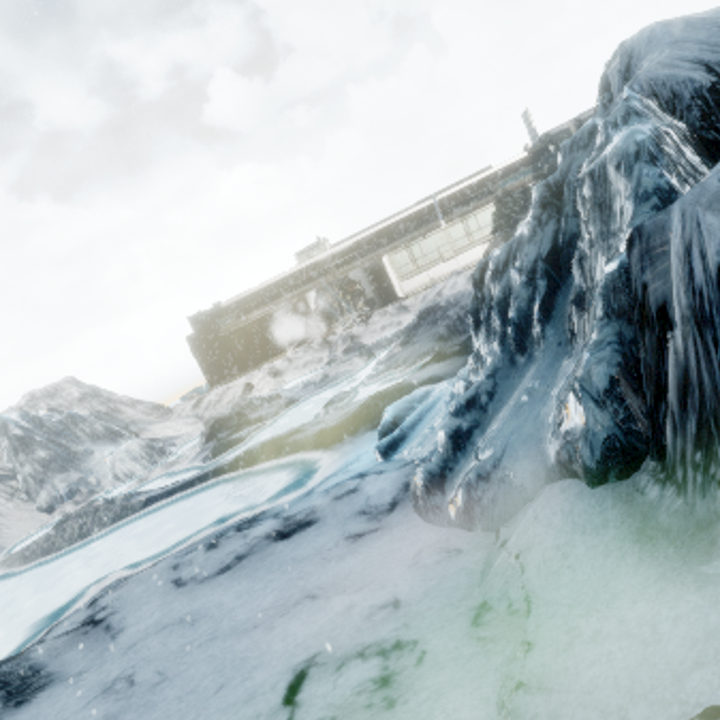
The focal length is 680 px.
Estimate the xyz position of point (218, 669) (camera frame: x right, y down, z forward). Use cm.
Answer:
(-189, 415, 862)

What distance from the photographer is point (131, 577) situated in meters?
14.5

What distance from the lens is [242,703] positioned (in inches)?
293

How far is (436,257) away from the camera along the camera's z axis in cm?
4257

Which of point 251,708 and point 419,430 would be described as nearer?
point 251,708

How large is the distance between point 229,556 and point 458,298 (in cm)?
1728

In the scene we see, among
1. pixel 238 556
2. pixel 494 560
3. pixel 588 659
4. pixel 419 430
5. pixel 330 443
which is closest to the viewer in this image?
pixel 588 659

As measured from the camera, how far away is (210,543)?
46.0ft

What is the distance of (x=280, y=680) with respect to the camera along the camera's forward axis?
7.52 m

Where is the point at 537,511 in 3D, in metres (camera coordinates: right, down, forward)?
(2.12, 1.83, 7.92)

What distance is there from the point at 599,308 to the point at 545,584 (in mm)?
3019

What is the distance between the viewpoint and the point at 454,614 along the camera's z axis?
287 inches

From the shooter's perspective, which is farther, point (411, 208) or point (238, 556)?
point (411, 208)

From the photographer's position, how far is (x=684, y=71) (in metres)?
9.22

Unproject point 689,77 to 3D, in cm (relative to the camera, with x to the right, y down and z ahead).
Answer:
(409, -340, 912)

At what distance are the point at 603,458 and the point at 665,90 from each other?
4.92 m

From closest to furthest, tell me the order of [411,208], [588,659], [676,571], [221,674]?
[588,659] → [676,571] → [221,674] → [411,208]

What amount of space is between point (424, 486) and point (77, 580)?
43.3 feet

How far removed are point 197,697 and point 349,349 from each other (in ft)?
98.6

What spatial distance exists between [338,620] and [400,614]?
3.31ft

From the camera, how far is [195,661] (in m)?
9.19

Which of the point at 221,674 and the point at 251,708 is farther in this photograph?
the point at 221,674

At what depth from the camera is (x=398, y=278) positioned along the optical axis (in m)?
43.3
